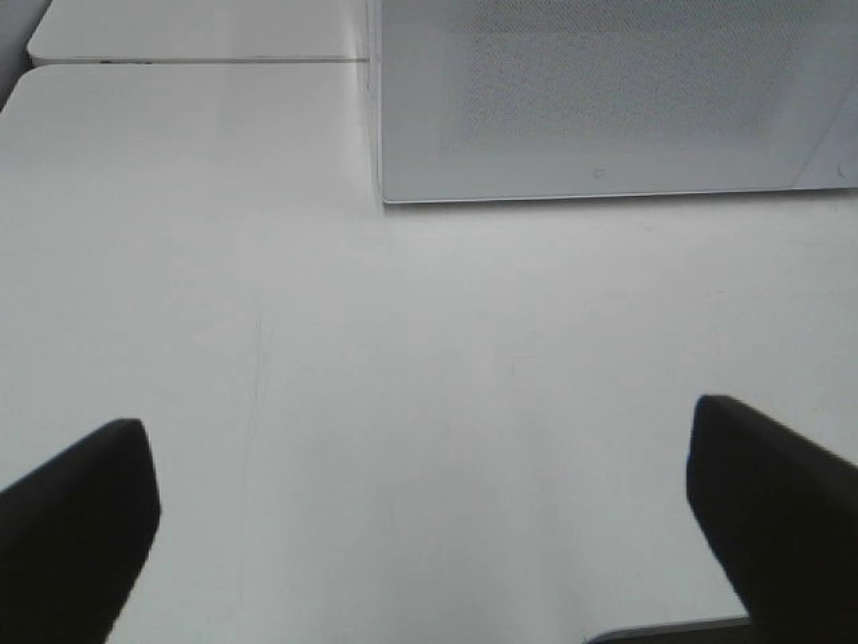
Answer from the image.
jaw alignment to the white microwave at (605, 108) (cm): right 13.9, up 2.5
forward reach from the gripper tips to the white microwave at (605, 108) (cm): 40.6
